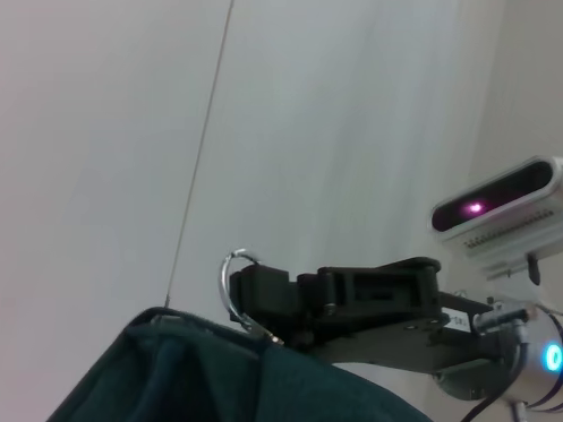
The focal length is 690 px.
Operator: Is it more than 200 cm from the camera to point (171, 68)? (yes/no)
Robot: no
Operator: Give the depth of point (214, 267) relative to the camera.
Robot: 71.4 cm
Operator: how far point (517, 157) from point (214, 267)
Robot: 98.0 cm
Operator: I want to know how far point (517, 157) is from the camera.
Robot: 148.6 cm
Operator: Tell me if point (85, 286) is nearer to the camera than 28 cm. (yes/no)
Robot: no
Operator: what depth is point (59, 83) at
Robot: 50.9 cm
